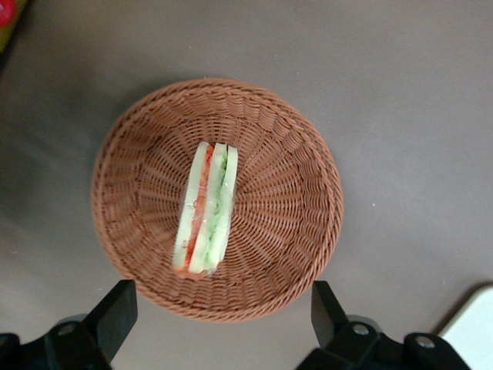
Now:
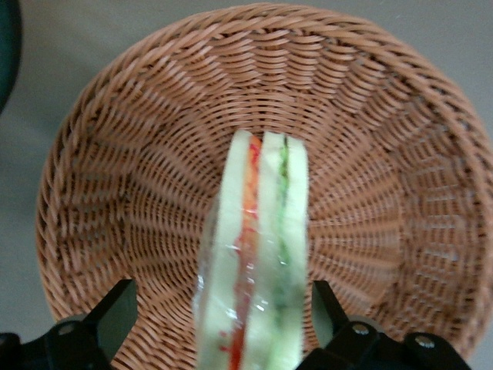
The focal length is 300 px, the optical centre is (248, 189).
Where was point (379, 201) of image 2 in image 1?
[284, 182]
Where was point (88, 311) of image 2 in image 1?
[119, 242]
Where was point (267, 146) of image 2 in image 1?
[216, 151]
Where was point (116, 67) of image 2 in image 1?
[133, 110]
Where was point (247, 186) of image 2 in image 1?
[202, 174]
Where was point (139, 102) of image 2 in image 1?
[146, 126]
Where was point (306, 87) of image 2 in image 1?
[242, 116]
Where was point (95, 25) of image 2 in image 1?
[118, 75]
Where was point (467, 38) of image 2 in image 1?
[338, 87]
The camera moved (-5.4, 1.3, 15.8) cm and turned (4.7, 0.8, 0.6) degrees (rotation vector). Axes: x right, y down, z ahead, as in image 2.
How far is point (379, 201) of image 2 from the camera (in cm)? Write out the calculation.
Same point in image 1: (284, 182)
Lens distortion: small
Corrected for the turn = (284, 182) rotated by (-4.7, -0.8, -0.6) degrees = (280, 206)
Shift in x = 280 - 379 = -99 px
Pixels from centre = 280 - 248 = 32 px
Depth = (focal length * move right - pixels from centre * move ahead) / shift = (300 * (-5.4) - 32 * 15.8) / (-99) = (-1620 - 505.6) / (-99) = -2125.6 / (-99) = 21.5 cm
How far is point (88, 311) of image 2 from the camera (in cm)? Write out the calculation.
Same point in image 1: (119, 242)
Lens distortion: small
Corrected for the turn = (119, 242) rotated by (-4.7, -0.8, -0.6) degrees = (112, 270)
Shift in y = 270 - 311 = -41 px
Pixels from centre = 270 - 189 = 81 px
Depth = (focal length * move down - pixels from centre * move ahead) / shift = (300 * 1.3 - 81 * 15.8) / (-41) = (390 - 1279.8) / (-41) = -889.8 / (-41) = 21.7 cm
